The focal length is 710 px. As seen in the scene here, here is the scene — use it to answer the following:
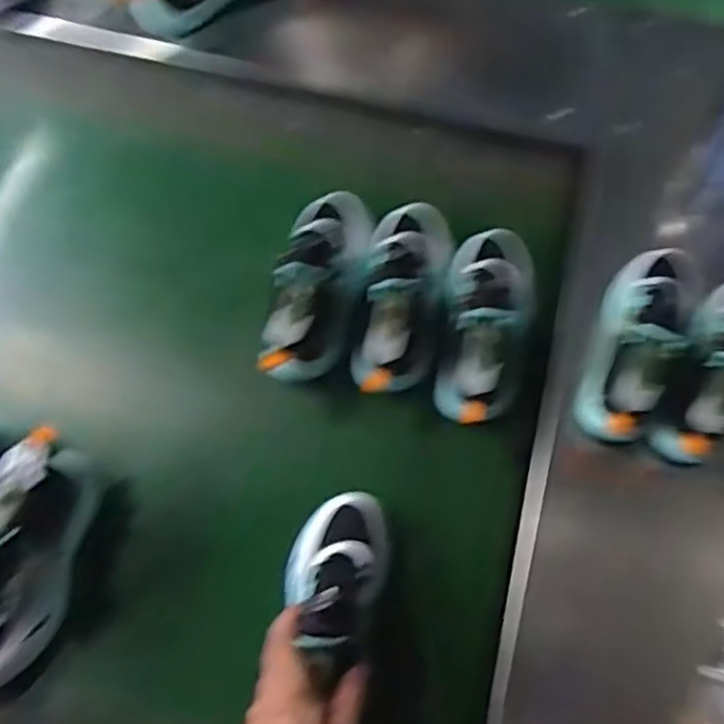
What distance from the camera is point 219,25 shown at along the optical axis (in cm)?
95.7

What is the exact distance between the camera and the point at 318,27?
1.039m

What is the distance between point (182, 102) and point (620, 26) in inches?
21.74

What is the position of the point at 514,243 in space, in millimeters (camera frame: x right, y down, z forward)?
(174, -134, 782)

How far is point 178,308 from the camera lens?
0.989 meters

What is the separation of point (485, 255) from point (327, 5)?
50.0 centimetres

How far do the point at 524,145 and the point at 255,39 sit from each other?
41.2cm

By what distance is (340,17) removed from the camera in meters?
1.043

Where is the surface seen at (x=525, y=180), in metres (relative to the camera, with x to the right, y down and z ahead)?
(0.211, -0.231, 0.884)

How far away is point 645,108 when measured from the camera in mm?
846

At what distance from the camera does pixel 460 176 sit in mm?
890

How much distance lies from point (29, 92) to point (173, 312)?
307 mm

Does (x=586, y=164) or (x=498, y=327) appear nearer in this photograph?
(x=498, y=327)

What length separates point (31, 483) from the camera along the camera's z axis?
0.663 m

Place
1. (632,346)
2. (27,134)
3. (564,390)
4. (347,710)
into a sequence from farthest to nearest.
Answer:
(27,134)
(564,390)
(632,346)
(347,710)

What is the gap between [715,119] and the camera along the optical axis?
2.765ft

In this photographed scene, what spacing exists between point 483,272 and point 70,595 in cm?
51.5

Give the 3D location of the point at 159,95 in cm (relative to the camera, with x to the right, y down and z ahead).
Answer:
(-24.2, -32.6, 90.1)

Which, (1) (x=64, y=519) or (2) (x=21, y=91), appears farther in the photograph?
(2) (x=21, y=91)

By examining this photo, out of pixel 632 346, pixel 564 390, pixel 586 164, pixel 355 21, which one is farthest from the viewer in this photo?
pixel 355 21

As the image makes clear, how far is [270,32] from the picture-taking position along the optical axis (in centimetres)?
101.0

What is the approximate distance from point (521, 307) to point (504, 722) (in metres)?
0.401

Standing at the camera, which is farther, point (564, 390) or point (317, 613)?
point (564, 390)
